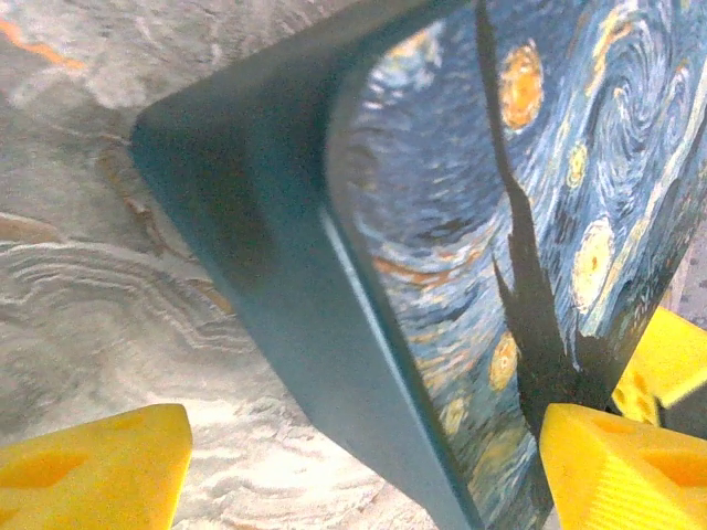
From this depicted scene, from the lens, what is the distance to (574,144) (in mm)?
79

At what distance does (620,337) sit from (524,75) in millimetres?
97

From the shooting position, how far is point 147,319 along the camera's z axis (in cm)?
10.9

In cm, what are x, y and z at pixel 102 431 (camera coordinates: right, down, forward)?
(-4.5, 2.9, 7.6)

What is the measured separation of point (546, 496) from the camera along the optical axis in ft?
0.37

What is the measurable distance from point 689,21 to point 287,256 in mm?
120

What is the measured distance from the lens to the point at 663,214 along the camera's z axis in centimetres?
13.1

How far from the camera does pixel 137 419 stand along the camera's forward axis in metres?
0.08

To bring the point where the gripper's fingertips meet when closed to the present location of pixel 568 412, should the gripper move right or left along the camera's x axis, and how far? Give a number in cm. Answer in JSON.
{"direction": "right", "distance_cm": 3.9}

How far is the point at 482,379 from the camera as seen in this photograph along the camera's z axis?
0.248 ft

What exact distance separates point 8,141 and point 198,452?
0.09 metres

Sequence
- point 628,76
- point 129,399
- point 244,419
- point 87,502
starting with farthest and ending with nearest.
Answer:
point 244,419, point 129,399, point 628,76, point 87,502

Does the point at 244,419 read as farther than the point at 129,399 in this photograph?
Yes

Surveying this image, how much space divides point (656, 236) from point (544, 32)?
0.318 feet

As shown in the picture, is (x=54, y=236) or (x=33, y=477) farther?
(x=54, y=236)

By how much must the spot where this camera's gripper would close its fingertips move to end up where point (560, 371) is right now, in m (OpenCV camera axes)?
(0.046, -0.010, 0.007)

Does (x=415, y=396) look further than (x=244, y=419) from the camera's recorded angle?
No

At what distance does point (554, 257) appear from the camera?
85 mm

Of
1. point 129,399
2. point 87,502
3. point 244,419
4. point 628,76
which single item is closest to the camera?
point 87,502

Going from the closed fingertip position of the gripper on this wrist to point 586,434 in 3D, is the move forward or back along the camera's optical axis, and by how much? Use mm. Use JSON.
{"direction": "back", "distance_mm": 18}

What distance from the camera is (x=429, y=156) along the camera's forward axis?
55mm

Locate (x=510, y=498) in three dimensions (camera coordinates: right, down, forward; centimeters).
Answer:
(3.4, 5.2, 9.6)

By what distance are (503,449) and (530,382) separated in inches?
0.58

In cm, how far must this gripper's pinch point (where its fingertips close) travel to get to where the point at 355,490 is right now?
10.4

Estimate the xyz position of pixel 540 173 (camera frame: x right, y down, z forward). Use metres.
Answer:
(0.031, -0.016, 0.073)

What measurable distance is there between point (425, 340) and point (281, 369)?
7.3 centimetres

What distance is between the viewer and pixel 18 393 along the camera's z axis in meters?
0.09
